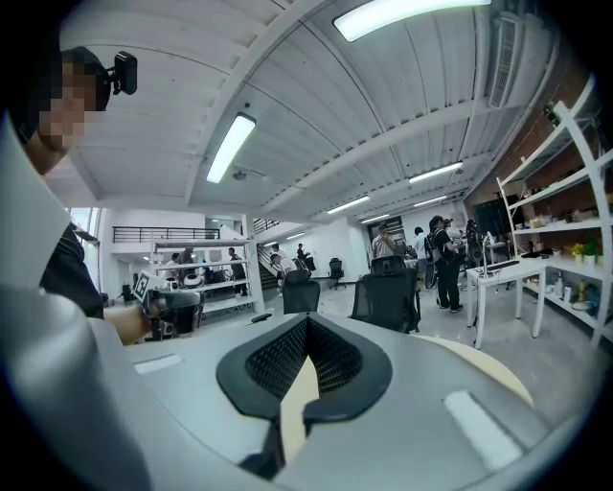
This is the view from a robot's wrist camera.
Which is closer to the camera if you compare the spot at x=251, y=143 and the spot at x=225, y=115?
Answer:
The spot at x=225, y=115 is closest.
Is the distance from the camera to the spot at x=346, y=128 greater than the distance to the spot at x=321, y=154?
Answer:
No
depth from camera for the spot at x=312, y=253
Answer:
The camera is 17.2 feet from the spot at x=312, y=253.
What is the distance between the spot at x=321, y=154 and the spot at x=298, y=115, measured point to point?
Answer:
It comes to 2.8 feet.
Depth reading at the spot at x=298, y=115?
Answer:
Its depth is about 4.6 feet.
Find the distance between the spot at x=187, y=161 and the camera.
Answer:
5.3 feet, roughly.
